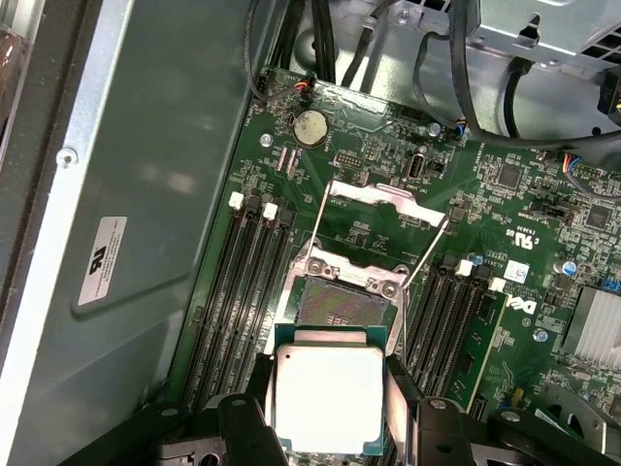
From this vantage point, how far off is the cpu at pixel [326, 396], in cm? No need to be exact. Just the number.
15

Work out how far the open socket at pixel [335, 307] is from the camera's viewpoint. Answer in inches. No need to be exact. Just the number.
9

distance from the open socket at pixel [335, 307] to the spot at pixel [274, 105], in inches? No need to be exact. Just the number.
5

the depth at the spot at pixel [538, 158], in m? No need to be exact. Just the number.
0.23

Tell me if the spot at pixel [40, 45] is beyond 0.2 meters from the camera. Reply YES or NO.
NO

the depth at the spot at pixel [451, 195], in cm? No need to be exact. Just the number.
23

